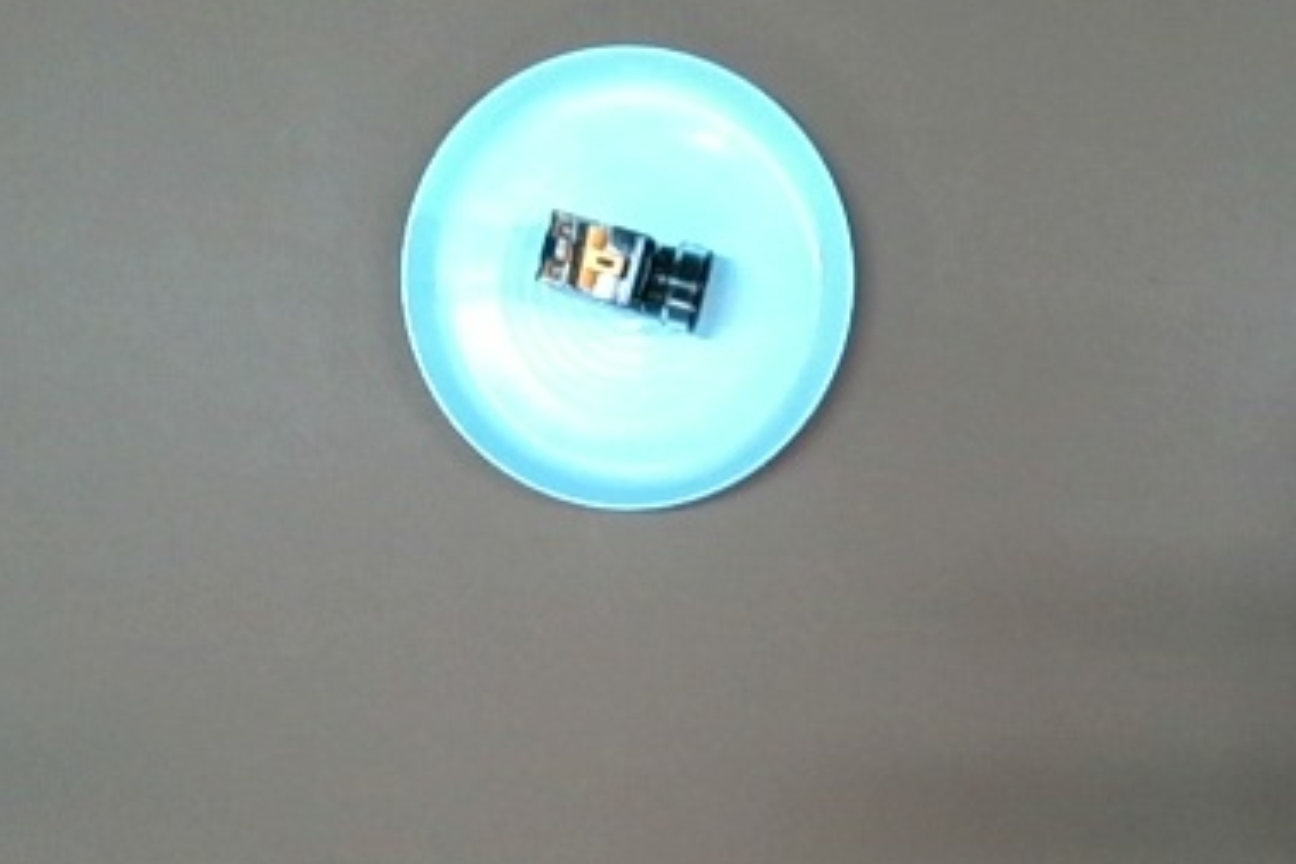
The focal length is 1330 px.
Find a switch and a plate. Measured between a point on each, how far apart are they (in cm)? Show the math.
Switch: pixel (632, 269), depth: about 52.0 cm
Plate: pixel (649, 423), depth: about 56.3 cm
Gap across the image: about 5.4 cm
Depth gap = 56.3 - 52.0 = 4.3 cm
Total distance = sqrt(gap across the image^2 + depth gap^2) = sqrt(5.4^2 + 4.3^2) = 6.9 cm
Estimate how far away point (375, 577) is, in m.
0.58
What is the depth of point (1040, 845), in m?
0.59
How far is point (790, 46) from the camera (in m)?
0.55
